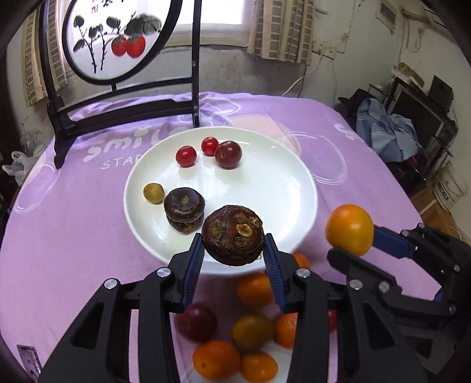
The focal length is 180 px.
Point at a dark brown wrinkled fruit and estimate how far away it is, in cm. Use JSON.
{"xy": [232, 232], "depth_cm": 10.8}
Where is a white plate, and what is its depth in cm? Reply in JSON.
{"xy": [272, 182], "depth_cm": 26.7}
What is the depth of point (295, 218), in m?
0.22
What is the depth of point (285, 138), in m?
0.33
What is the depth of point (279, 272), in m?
0.08
